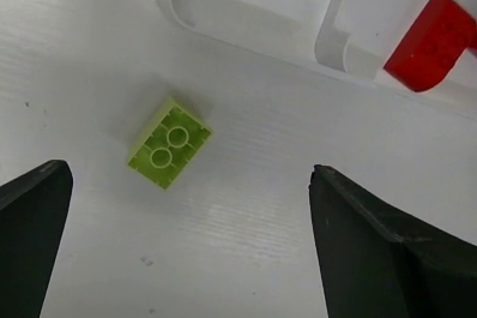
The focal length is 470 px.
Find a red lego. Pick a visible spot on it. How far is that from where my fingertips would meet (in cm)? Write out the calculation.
Where the fingertips would meet: pixel (184, 173), depth: about 14.9 cm
Red lego: pixel (441, 31), depth: about 29.7 cm
Forward = object depth - fingertip depth = 29.7 - 14.9 = 14.8 cm
Right of the fingertips: about 15.7 cm
Down from the fingertips: about -7.3 cm
Straight-line distance = sqrt(forward^2 + right^2 + down^2) = sqrt(14.8^2 + 15.7^2 + (-7.3)^2) = 22.8 cm
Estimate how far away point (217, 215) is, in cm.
32.3
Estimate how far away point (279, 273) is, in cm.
34.8
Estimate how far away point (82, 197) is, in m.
0.299
